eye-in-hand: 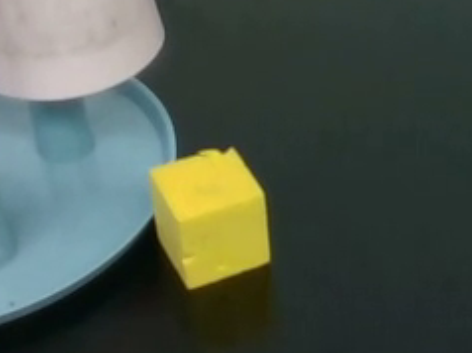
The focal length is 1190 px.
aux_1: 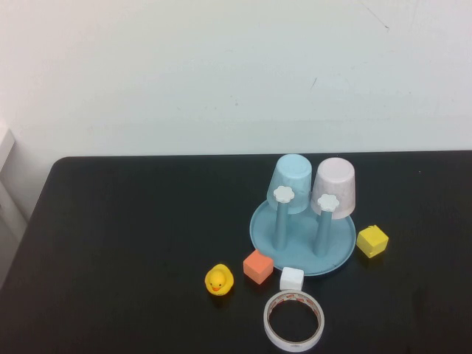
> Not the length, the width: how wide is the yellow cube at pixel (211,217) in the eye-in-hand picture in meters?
0.038
